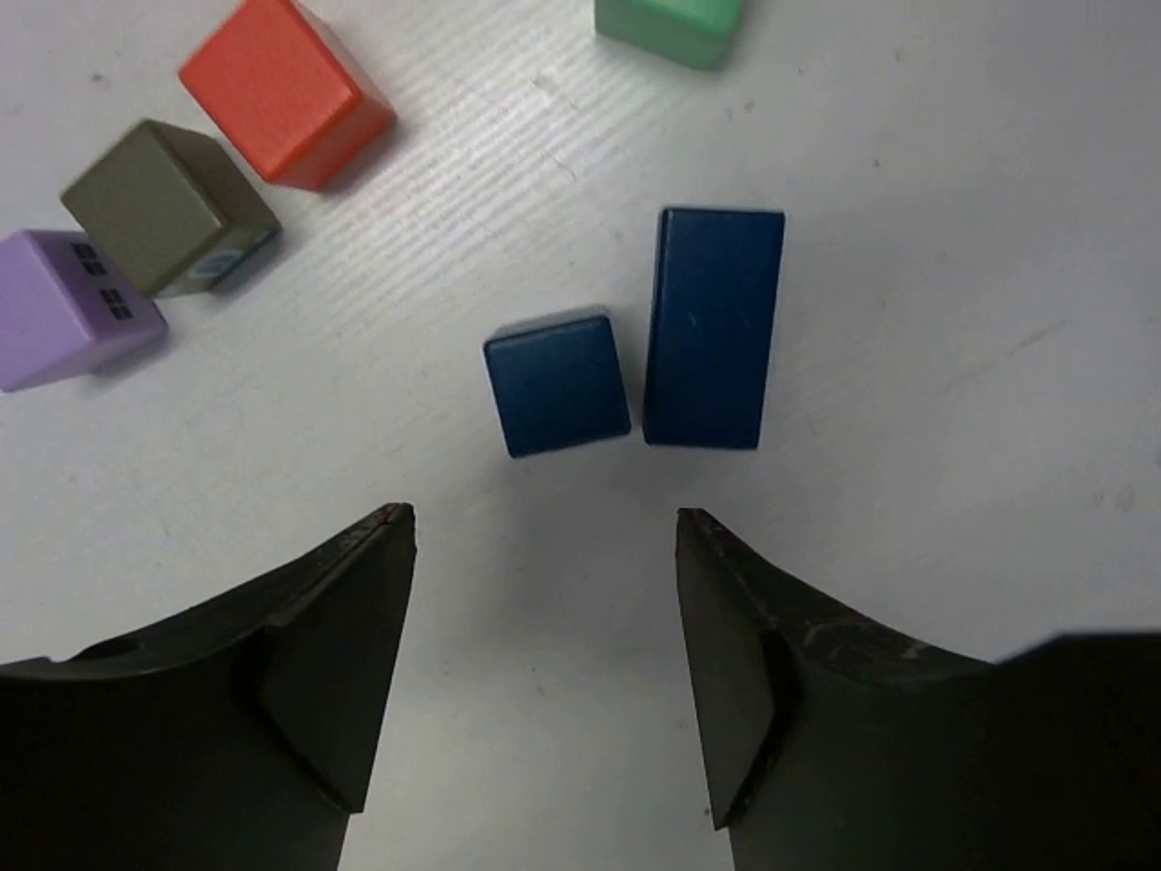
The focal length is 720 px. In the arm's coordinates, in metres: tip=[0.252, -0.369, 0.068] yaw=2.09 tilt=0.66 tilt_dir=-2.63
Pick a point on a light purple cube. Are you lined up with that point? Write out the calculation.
Light purple cube: at (75, 316)
Going straight down, the gripper lands at: (549, 460)
Gap right in the picture ≈ -0.110 m
Gap up in the picture ≈ 0.042 m
Picture right, in the arm's axes = (cos(yaw), sin(yaw)) = (cos(2.09), sin(2.09)) = (-0.496, 0.868)
Picture up, in the arm's axes = (-sin(yaw), cos(yaw)) = (-0.868, -0.496)
Move = gap right × picture right + gap up × picture up = -0.110 × (-0.496, 0.868) + 0.042 × (-0.868, -0.496) = (0.018, -0.116) m
New position = tip + move = (0.252, -0.369) + (0.018, -0.116) = (0.270, -0.485) m
Length of the move = √(0.018² + (-0.116)²) = 0.117 m
Lined up (within 0.02 m)? 0.117 ≥ 0.02, so no
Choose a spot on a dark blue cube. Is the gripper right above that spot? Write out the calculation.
Dark blue cube: at (719, 258)
Going straight down, the gripper lands at: (549, 460)
Gap right in the picture ≈ 0.043 m
Gap up in the picture ≈ 0.055 m
Picture right, in the arm's axes = (cos(yaw), sin(yaw)) = (cos(2.09), sin(2.09)) = (-0.496, 0.868)
Picture up, in the arm's axes = (-sin(yaw), cos(yaw)) = (-0.868, -0.496)
Move = gap right × picture right + gap up × picture up = 0.043 × (-0.496, 0.868) + 0.055 × (-0.868, -0.496) = (-0.069, 0.010) m
New position = tip + move = (0.252, -0.369) + (-0.069, 0.010) = (0.183, -0.359) m
Length of the move = √((-0.069)² + 0.010²) = 0.070 m
Lined up (within 0.02 m)? 0.070 ≥ 0.02, so no
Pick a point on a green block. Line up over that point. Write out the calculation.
Green block: at (167, 204)
Going straight down, the gripper lands at: (549, 460)
Gap right in the picture ≈ -0.084 m
Gap up in the picture ≈ 0.066 m
Picture right, in the arm's axes = (cos(yaw), sin(yaw)) = (cos(2.09), sin(2.09)) = (-0.496, 0.868)
Picture up, in the arm's axes = (-sin(yaw), cos(yaw)) = (-0.868, -0.496)
Move = gap right × picture right + gap up × picture up = -0.084 × (-0.496, 0.868) + 0.066 × (-0.868, -0.496) = (-0.016, -0.106) m
New position = tip + move = (0.252, -0.369) + (-0.016, -0.106) = (0.236, -0.475) m
Length of the move = √((-0.016)² + (-0.106)²) = 0.107 m
Lined up to begin with (within 0.02 m)? 0.107 ≥ 0.02, so no
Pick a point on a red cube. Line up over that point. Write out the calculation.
Red cube: at (273, 77)
Going straight down, the gripper lands at: (549, 460)
Gap right in the picture ≈ -0.057 m
Gap up in the picture ≈ 0.092 m
Picture right, in the arm's axes = (cos(yaw), sin(yaw)) = (cos(2.09), sin(2.09)) = (-0.496, 0.868)
Picture up, in the arm's axes = (-sin(yaw), cos(yaw)) = (-0.868, -0.496)
Move = gap right × picture right + gap up × picture up = -0.057 × (-0.496, 0.868) + 0.092 × (-0.868, -0.496) = (-0.052, -0.095) m
New position = tip + move = (0.252, -0.369) + (-0.052, -0.095) = (0.200, -0.464) m
Length of the move = √((-0.052)² + (-0.095)²) = 0.108 m
Lined up to begin with (within 0.02 m)? 0.108 ≥ 0.02, so no
